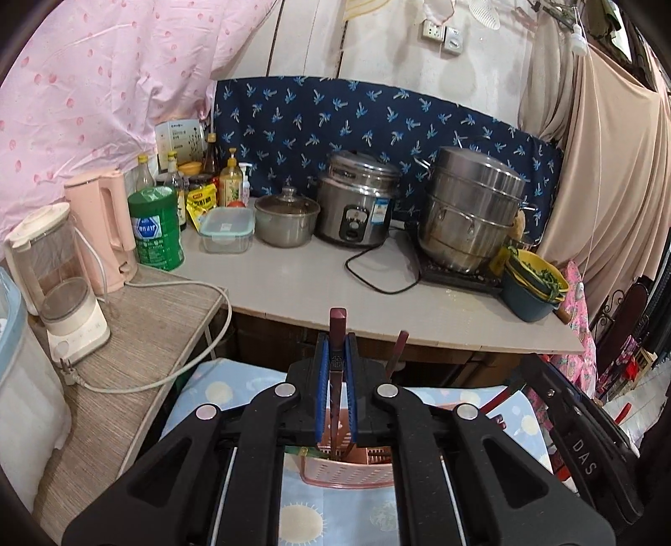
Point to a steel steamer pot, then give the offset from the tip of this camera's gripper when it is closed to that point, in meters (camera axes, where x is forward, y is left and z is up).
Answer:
(469, 206), offset (0.440, -0.333, 0.200)

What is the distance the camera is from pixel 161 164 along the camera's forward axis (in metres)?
0.678

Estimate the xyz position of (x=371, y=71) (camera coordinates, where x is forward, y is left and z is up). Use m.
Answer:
(0.777, -0.138, 0.785)

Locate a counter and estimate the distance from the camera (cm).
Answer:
[318,286], 59.7 cm

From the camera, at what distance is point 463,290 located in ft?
2.262

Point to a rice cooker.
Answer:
(357, 206)

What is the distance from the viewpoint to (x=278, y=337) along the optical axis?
672mm

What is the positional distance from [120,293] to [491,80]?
1.442m

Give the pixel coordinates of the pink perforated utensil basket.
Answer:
(347, 472)

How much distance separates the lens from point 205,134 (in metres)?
0.861

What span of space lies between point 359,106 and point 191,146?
0.629m

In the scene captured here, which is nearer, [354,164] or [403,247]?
[354,164]

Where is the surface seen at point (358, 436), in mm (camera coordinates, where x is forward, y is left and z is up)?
(65, -6, -48)

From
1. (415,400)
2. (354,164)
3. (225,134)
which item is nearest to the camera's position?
(415,400)

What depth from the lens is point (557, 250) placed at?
0.801 meters

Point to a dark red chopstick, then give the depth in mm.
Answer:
[337, 331], 116 mm

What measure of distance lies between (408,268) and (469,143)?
554mm

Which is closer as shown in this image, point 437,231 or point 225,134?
point 437,231

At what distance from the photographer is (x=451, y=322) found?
561 mm

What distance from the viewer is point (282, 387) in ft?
0.264

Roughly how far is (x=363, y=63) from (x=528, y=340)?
3.628 feet

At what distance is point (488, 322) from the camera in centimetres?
58.2

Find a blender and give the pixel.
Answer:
(58, 276)
